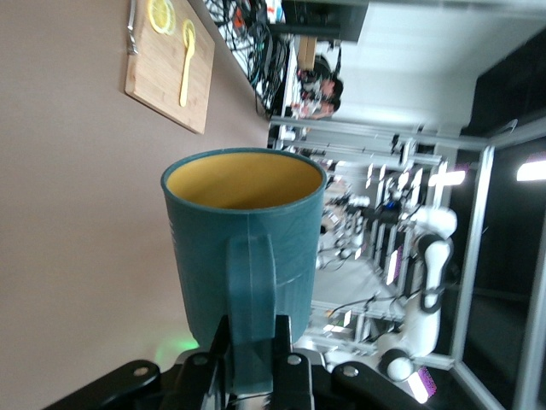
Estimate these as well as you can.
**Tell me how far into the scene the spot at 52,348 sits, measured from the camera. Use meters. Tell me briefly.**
Seen from the camera, the spot at 52,348 lies at a depth of 0.454 meters.

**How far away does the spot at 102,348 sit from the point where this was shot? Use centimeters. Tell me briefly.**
From where the picture was taken, the spot at 102,348 is about 57.5 centimeters away.

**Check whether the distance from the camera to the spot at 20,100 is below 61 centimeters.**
Yes

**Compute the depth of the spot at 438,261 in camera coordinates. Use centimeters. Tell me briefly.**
From the lens, the spot at 438,261 is about 100.5 centimeters away.

